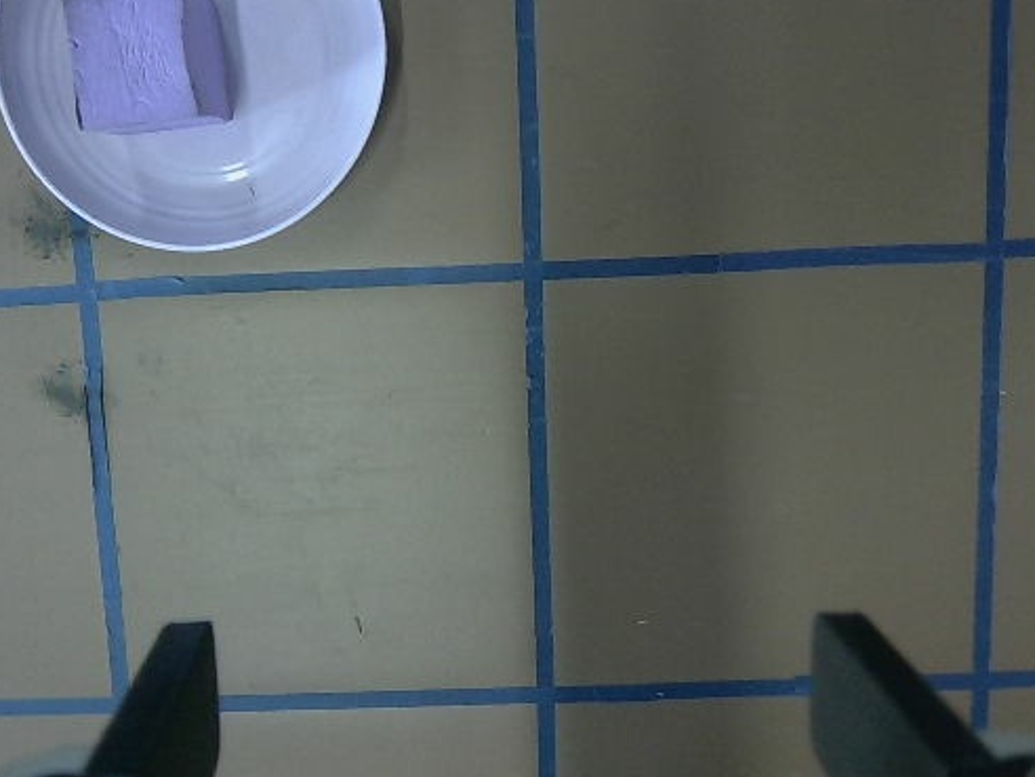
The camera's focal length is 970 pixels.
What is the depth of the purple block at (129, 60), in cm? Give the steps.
Real size ~ 7.3 cm
Edges: (74, 68), (222, 47)
Size in the image = sqrt((222 - 74)**2 + (68 - 47)**2) = 149 px
Distance = focal length * real size / size in the image = 970 * 7.3 / 149 = 47.5 cm
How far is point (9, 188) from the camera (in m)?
0.522
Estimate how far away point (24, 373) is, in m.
0.534
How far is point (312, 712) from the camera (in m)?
0.552
